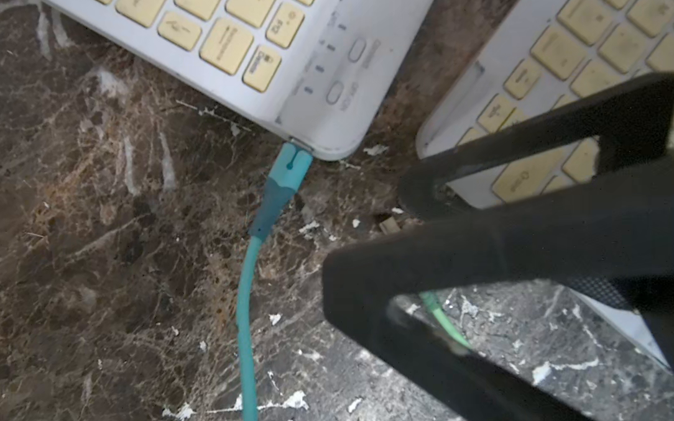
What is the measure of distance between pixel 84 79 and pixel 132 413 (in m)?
0.140

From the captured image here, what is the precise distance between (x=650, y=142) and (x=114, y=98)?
0.188 m

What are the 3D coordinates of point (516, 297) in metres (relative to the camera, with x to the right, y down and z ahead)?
(0.072, 0.035, 0.195)

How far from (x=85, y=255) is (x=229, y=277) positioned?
0.064 m

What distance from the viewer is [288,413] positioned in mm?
177

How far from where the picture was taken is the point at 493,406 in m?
0.079

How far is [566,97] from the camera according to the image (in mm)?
194

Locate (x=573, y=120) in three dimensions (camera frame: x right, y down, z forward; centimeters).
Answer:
(6.8, -2.5, 14.4)

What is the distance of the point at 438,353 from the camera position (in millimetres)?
82

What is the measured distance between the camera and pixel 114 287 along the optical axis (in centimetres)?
16.6

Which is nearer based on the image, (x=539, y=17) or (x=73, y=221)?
(x=73, y=221)

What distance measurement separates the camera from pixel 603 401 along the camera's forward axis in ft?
0.656

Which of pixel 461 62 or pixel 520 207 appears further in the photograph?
pixel 461 62

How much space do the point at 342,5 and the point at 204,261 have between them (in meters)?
0.116

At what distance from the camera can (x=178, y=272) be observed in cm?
17.1

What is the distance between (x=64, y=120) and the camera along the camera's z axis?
0.539ft

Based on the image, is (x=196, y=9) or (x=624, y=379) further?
(x=624, y=379)
